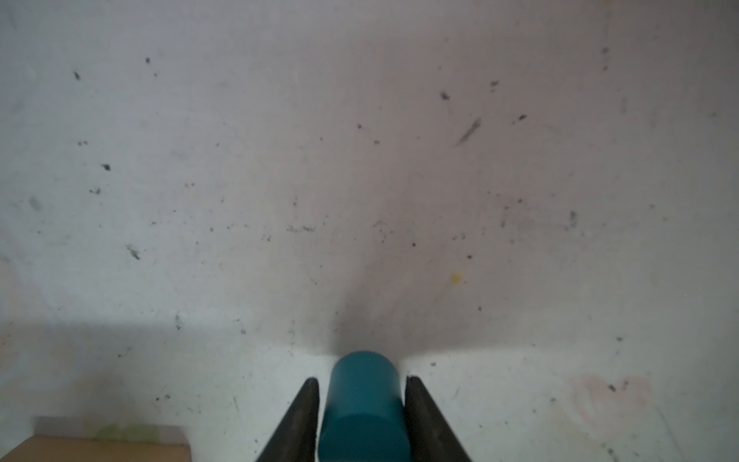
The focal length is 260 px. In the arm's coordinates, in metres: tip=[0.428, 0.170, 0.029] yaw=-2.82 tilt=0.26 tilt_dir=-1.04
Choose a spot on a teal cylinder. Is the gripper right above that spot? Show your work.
Teal cylinder: pixel (363, 429)
Spot straight below the gripper: (359, 393)
Offset right in the image: about 0.003 m
Offset up in the image: about 0.002 m
Image right, in the arm's axes = (cos(yaw), sin(yaw)) = (cos(-2.82), sin(-2.82)) = (-0.949, -0.316)
Image up, in the arm's axes = (-sin(yaw), cos(yaw)) = (0.316, -0.949)
Move = offset right * image right + offset up * image up = 0.003 * (-0.949, -0.316) + 0.002 * (0.316, -0.949) = (-0.002, -0.003) m
Target = tip + move = (0.428, 0.170) + (-0.002, -0.003) = (0.426, 0.167) m
Distance to move = sqrt((-0.002)^2 + (-0.003)^2) = 0.004 m
Lined up (within 0.02 m)? 0.004 < 0.02, so yes
